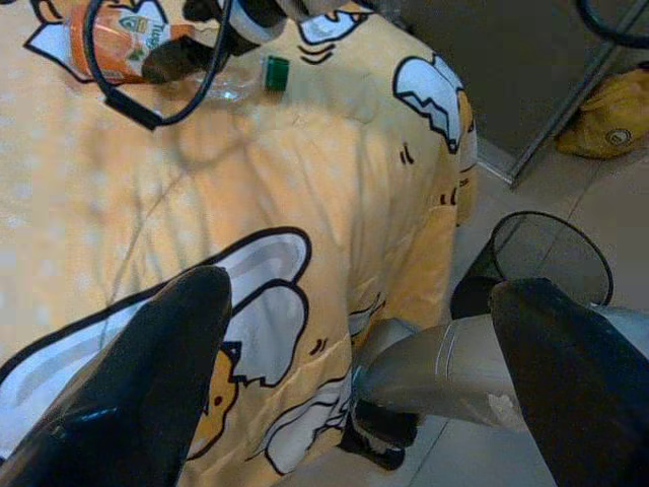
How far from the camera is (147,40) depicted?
32.3 centimetres

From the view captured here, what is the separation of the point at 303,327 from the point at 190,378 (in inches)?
11.02

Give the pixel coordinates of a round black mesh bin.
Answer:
(548,264)

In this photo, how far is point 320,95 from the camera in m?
0.374

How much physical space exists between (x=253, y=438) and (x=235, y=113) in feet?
0.980

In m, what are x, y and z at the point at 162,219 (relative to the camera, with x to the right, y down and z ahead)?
(-0.114, -0.017, 0.285)

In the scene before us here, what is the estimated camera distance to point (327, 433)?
51.5 centimetres

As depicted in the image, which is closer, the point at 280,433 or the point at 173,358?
the point at 173,358

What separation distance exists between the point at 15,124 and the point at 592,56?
3.865 feet

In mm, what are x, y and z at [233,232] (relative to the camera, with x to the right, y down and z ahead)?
(-68, -8, 300)

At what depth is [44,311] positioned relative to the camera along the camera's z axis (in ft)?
0.803

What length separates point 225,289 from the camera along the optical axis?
0.327 ft

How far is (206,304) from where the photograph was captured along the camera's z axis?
8.8cm

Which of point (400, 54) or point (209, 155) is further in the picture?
point (400, 54)

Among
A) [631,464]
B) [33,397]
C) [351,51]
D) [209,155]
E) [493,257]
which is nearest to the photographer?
[631,464]

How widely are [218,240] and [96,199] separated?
8.6 centimetres

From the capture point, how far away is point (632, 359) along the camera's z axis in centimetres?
6.8

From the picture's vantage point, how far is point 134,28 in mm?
319
